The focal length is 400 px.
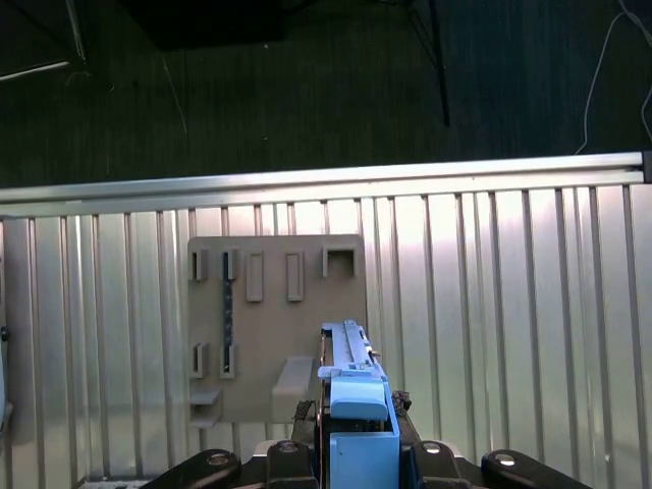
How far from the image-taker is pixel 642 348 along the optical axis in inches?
18.34

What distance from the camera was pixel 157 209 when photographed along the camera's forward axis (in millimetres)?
481

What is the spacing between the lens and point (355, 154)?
4.296 feet

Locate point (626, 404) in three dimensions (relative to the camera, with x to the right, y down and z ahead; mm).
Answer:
(350, 182, 465)

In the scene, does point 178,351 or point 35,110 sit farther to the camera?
point 35,110

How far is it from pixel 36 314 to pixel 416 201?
47.8 centimetres

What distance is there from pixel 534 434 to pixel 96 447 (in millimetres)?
520

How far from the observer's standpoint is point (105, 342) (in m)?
0.48

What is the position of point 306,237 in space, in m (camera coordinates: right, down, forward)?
(-0.023, -0.013, 0.470)

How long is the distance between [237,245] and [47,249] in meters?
0.23

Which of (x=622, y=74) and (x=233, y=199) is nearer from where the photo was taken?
(x=233, y=199)

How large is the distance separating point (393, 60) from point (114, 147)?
0.96 metres

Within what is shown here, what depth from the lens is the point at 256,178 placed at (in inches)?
18.83

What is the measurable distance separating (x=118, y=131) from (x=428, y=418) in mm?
1316

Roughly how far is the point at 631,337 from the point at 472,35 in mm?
1183

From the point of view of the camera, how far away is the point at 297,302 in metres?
0.47

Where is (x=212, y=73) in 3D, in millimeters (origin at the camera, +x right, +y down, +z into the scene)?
(-377, -581, 1326)

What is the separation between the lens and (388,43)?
4.322ft

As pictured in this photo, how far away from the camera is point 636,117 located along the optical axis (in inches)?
51.30

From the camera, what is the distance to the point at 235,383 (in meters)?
0.47

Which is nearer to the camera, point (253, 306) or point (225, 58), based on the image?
point (253, 306)
